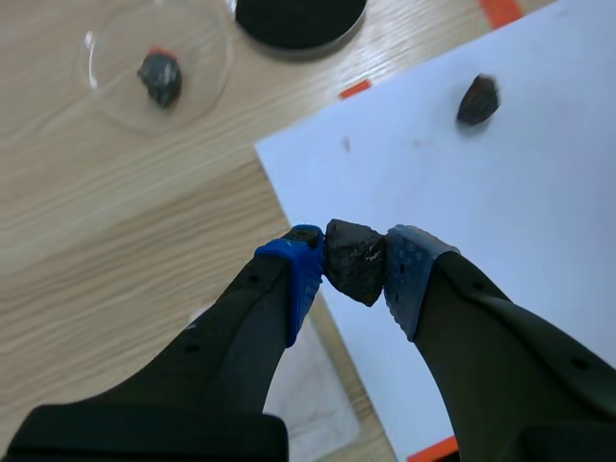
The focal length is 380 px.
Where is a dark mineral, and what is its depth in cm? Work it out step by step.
Location: (351, 258)
Endpoints: (324, 261), (384, 264)
Apparent size = √((384 − 324)² + (264 − 261)²) = 60 px
True size ≈ 2.3 cm
Distance = focal length × true size / apparent size = 380 × 2.3 / 60 = 14.6 cm
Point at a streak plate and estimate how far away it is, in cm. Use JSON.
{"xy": [310, 397], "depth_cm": 20.3}
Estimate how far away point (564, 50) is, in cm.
21.8
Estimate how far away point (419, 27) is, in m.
0.223
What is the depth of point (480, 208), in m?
0.215
